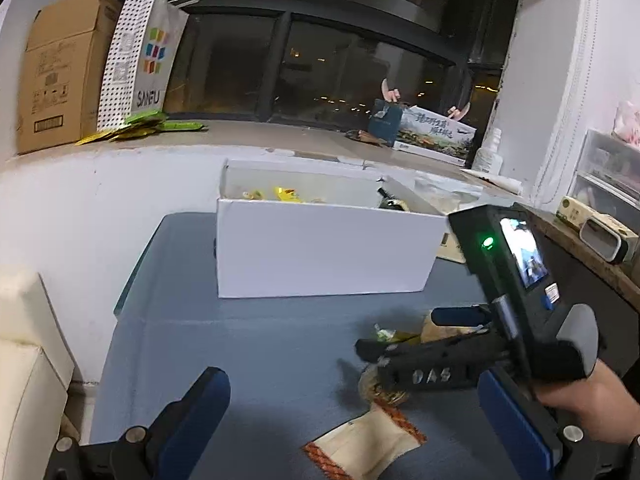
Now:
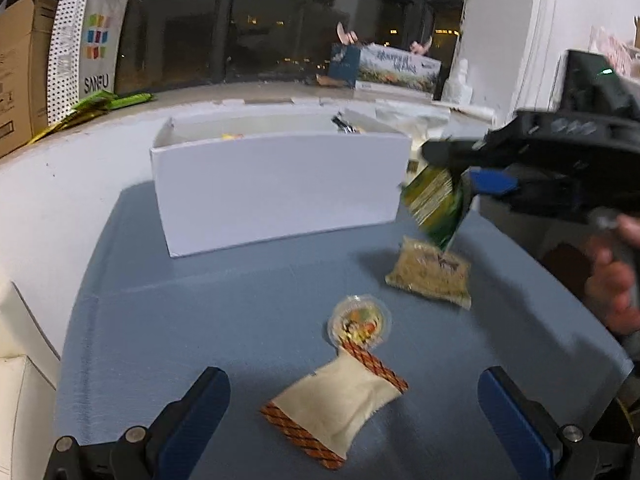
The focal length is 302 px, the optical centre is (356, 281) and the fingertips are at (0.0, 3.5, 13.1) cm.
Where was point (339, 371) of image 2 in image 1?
[371, 423]
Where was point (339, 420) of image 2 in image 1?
[368, 463]
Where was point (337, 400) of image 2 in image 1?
[368, 446]
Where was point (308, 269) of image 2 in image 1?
[345, 328]
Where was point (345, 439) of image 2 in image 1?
[372, 477]
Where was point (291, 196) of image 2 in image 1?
[337, 261]
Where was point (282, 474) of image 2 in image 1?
out of view
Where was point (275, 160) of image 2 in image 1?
[329, 228]
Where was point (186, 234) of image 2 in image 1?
[239, 280]
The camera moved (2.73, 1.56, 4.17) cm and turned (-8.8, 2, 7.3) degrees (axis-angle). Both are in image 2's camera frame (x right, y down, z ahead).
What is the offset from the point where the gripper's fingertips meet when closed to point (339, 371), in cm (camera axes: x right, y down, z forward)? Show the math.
Match in image 1: (371, 423)
Lens distortion: too large to triangulate
Estimated depth: about 19.0 cm
Right of the camera: about -1.1 cm
Down from the camera: about 5.9 cm
Offset = (right, down, depth) - fingertips = (-1.1, 5.9, 19.0) - (0.0, 3.5, 13.1) = (-1.1, 2.4, 5.9) cm
If I closed now, would that point be between the fingertips? no
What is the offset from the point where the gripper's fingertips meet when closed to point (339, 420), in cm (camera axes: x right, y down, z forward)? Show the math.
Match in image 1: (368, 463)
Lens distortion: too large to triangulate
Estimated depth: about 17.0 cm
Right of the camera: about -1.0 cm
Down from the camera: about 8.5 cm
Offset = (right, down, depth) - fingertips = (-1.0, 8.5, 17.0) - (0.0, 3.5, 13.1) = (-1.0, 5.0, 3.9) cm
If I closed now, would that point be between the fingertips? no
